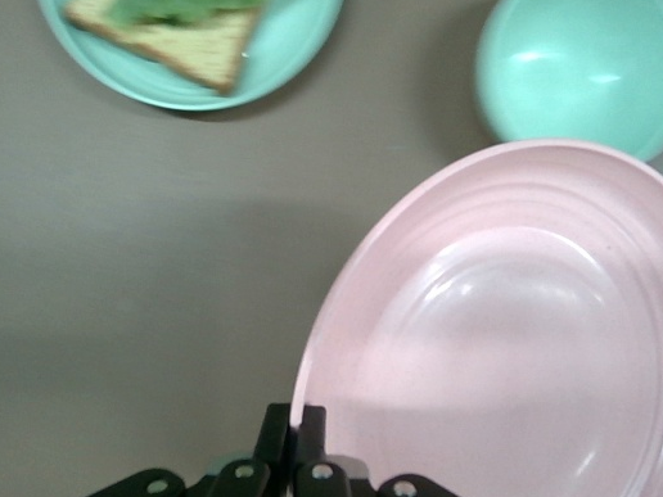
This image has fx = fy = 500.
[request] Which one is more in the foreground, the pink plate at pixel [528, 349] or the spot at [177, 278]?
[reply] the pink plate at pixel [528, 349]
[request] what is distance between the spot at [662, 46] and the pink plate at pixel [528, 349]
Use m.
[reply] around 0.265 metres
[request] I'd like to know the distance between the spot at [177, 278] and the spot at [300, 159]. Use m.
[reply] around 0.122 metres
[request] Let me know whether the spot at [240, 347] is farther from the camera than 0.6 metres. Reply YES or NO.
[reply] NO
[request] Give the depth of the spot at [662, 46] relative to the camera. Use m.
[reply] around 0.335 metres
